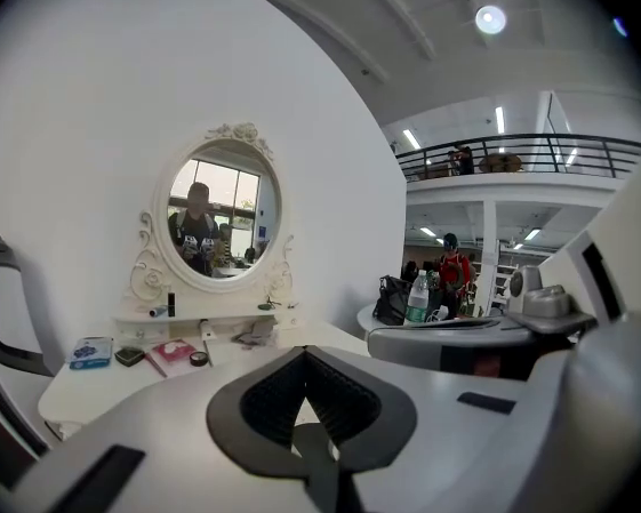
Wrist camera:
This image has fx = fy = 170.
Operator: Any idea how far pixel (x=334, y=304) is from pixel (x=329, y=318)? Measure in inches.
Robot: 3.6 inches
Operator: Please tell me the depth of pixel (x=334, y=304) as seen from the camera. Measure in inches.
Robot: 42.0 inches
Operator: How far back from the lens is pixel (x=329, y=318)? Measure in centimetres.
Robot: 105.1 centimetres
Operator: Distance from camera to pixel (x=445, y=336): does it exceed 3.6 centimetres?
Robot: Yes
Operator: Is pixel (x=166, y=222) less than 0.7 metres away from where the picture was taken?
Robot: Yes
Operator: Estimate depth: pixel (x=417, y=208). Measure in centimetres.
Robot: 398.4 centimetres
